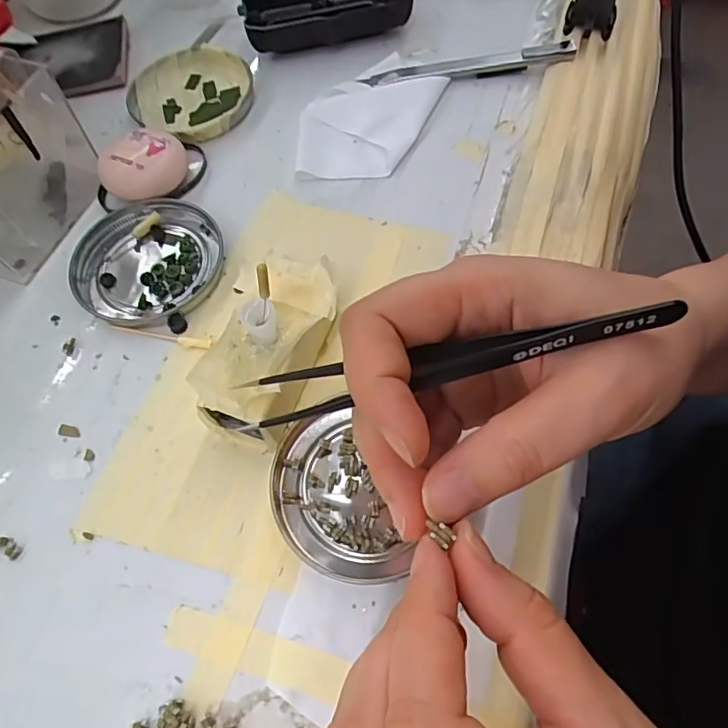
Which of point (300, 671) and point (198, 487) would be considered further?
point (198, 487)

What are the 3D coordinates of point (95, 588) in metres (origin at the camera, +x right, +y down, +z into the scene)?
(-0.110, 0.092, 0.224)

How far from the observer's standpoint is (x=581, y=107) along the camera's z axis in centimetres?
32.0

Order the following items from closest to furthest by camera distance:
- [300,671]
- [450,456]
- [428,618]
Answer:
1. [428,618]
2. [450,456]
3. [300,671]

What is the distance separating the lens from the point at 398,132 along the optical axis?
1.055 ft

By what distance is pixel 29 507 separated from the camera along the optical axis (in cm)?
23.9

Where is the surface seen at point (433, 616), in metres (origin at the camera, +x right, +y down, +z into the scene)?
(0.016, 0.058, 0.126)

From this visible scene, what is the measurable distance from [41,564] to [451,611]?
188 mm

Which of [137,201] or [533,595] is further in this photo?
[137,201]

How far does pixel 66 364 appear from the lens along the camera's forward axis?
27.2 centimetres

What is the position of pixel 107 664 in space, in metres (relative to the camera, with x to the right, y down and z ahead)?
(-0.099, 0.116, 0.211)

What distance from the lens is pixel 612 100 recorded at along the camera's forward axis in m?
0.324

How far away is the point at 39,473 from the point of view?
0.247 meters

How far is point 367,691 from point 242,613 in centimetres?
10.3

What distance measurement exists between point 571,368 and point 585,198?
0.592 ft

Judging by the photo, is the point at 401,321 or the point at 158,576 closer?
the point at 401,321

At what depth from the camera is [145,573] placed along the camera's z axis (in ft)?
0.739

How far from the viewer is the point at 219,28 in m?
0.385

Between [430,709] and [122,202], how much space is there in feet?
0.984

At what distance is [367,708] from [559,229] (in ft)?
0.805

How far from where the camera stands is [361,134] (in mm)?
328

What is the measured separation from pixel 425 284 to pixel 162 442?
157 mm

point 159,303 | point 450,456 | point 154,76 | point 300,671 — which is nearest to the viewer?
point 450,456
